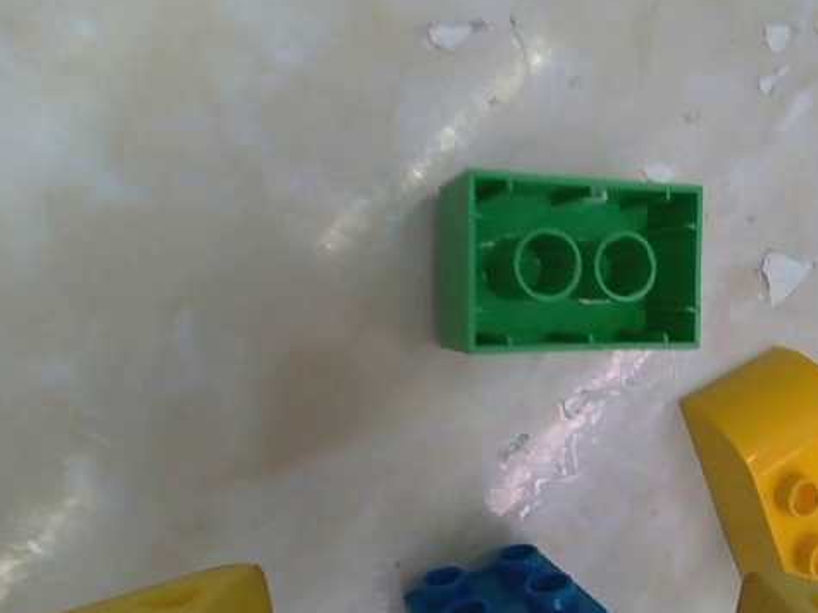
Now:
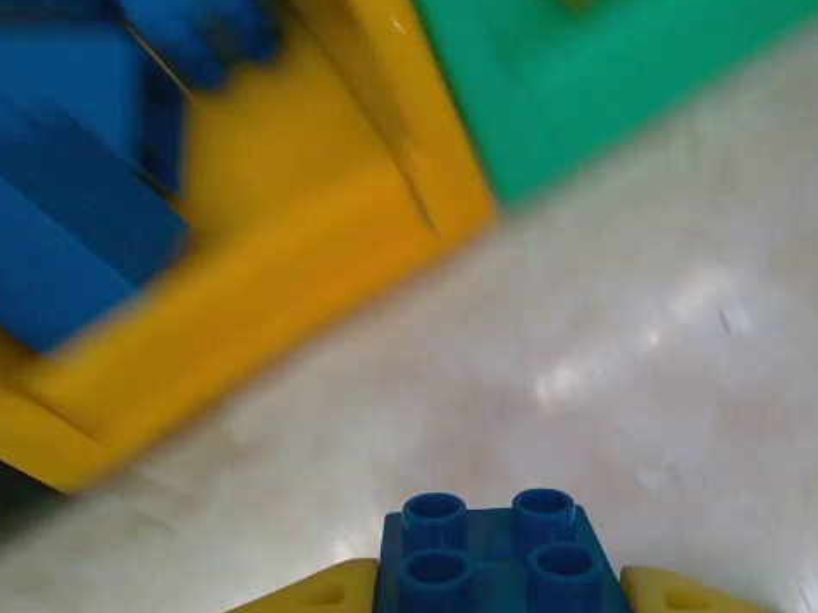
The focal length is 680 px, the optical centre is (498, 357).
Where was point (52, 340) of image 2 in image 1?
out of view
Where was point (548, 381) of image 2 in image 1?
out of view
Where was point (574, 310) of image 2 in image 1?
out of view
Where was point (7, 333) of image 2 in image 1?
out of view
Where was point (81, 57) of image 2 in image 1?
out of view
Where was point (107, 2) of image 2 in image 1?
out of view
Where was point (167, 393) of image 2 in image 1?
out of view
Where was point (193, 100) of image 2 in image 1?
out of view
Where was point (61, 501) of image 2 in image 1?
out of view
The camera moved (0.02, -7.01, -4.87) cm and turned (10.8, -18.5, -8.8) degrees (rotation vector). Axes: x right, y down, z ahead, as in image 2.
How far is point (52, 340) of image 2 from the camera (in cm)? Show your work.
In image 1: out of view, so can't triangulate
Depth: about 14.6 cm
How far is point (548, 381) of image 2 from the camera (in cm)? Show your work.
In image 1: out of view, so can't triangulate
Depth: about 19.0 cm
